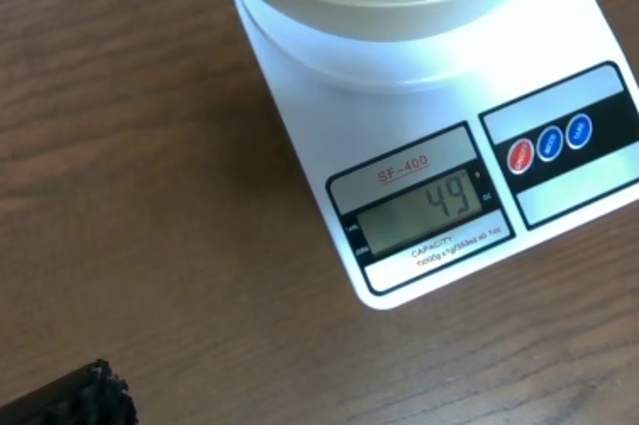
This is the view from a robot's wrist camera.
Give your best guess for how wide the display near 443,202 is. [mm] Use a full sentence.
The display near 443,202 has a width of 19 mm.
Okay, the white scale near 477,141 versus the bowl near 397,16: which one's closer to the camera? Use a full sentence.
Between the white scale near 477,141 and the bowl near 397,16, the one closer to the camera is the bowl.
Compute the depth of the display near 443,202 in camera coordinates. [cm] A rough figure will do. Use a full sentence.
The camera sees the display near 443,202 at a depth of 24 cm.
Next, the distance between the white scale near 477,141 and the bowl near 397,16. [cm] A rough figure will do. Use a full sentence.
The distance of the white scale near 477,141 from the bowl near 397,16 is about 9 cm.
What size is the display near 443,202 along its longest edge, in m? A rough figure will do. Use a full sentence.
The object referred to as the display near 443,202 is roughly 0.05 m long.
